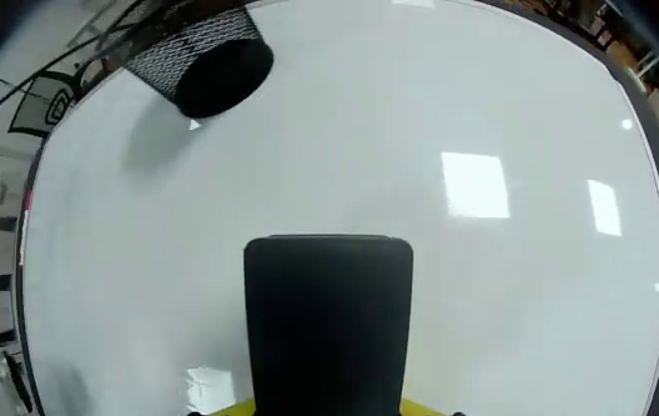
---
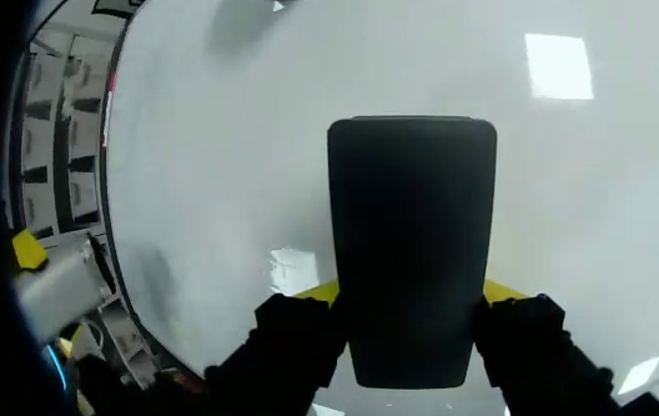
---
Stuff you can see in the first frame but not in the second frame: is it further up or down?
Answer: Up.
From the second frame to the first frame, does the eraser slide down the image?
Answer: Yes.
